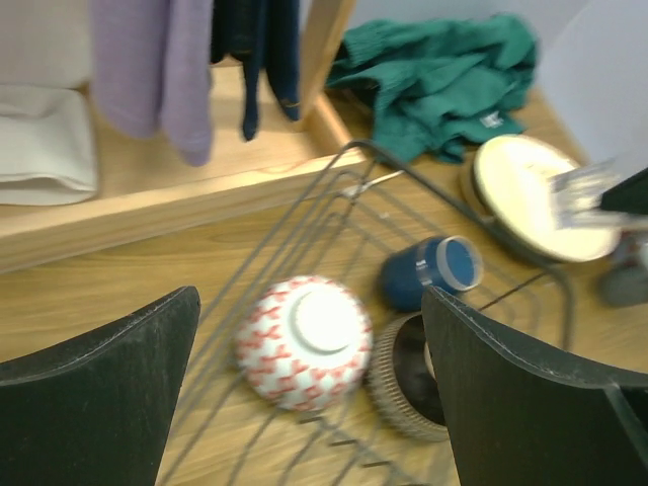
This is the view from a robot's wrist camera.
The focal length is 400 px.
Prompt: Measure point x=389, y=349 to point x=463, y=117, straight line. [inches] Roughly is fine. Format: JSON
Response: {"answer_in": 15}

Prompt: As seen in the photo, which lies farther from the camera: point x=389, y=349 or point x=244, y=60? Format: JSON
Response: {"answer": "point x=389, y=349"}

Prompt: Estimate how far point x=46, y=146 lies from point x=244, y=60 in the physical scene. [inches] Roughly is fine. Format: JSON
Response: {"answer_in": 8}

